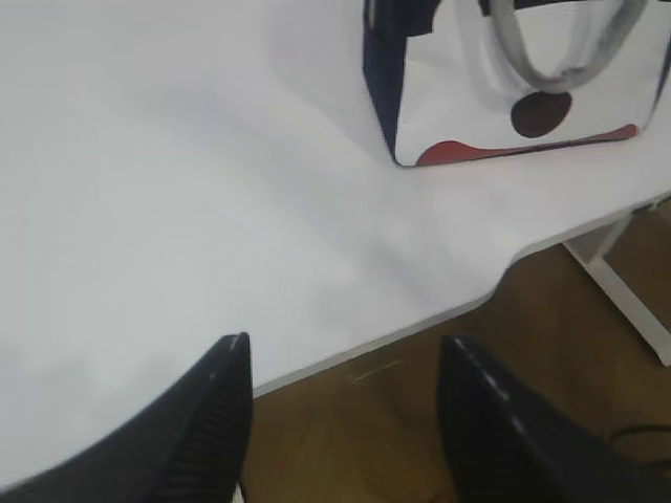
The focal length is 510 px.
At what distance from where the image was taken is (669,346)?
3.943ft

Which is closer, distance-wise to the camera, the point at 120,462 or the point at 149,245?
the point at 120,462

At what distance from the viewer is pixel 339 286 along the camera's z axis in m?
0.39

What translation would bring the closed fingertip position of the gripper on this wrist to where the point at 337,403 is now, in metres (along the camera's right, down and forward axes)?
(0.000, 0.332, 0.991)

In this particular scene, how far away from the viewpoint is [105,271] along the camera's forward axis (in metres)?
0.40

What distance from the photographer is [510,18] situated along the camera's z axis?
0.35m

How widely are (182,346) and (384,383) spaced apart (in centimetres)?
84.9

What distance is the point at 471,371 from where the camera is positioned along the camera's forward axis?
96 mm

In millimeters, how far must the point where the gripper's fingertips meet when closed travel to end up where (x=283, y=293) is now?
268

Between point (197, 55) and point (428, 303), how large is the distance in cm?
38.4

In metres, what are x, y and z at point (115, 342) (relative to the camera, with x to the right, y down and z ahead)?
(-0.153, 0.075, 0.361)

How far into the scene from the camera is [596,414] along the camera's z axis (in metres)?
1.12

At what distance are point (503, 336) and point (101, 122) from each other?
40.53 inches

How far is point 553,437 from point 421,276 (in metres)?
0.32

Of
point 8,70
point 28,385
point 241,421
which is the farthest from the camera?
point 8,70

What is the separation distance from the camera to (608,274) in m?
1.31

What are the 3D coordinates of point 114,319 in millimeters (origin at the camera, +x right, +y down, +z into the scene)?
(-158, 61, 372)

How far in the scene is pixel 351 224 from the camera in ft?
1.40

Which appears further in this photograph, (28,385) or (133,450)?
(28,385)

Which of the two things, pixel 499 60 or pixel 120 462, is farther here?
pixel 499 60

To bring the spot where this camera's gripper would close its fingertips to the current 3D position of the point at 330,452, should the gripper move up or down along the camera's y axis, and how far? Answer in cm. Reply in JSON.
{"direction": "down", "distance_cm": 41.0}

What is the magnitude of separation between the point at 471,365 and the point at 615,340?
132.5 centimetres

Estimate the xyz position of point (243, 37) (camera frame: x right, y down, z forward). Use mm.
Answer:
(-106, -227, 595)

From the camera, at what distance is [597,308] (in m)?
1.29

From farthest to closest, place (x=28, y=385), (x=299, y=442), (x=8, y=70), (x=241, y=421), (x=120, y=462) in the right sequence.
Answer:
1. (x=299, y=442)
2. (x=8, y=70)
3. (x=28, y=385)
4. (x=241, y=421)
5. (x=120, y=462)

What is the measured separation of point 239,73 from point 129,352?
0.32m

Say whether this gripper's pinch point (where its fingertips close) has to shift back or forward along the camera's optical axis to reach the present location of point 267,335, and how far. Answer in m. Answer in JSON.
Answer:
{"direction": "forward", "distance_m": 0.244}
